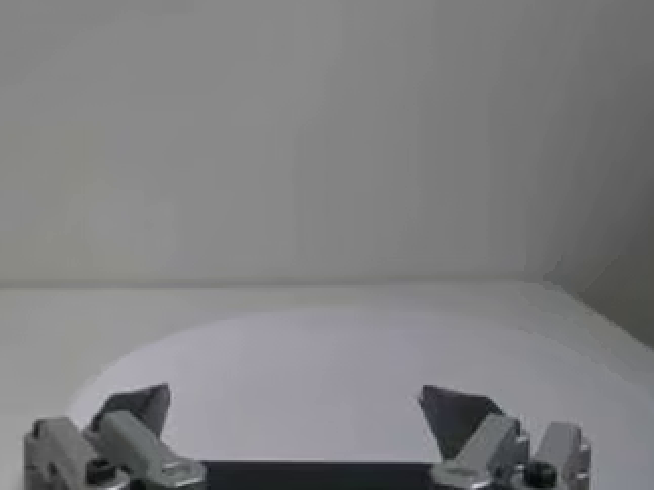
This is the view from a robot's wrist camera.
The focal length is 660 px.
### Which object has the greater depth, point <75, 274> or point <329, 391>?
Point <75, 274>.

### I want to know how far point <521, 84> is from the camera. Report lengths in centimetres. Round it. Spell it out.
Sixty-seven centimetres.

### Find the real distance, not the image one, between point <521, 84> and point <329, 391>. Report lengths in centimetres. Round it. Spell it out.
Thirty-nine centimetres.

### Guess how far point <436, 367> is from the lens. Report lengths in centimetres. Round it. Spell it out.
Forty-six centimetres.

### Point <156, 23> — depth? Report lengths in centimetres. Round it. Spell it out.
Sixty-two centimetres.

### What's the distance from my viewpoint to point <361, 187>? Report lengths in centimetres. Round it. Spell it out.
Sixty-eight centimetres.

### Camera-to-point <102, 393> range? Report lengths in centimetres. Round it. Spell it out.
Thirty-seven centimetres.

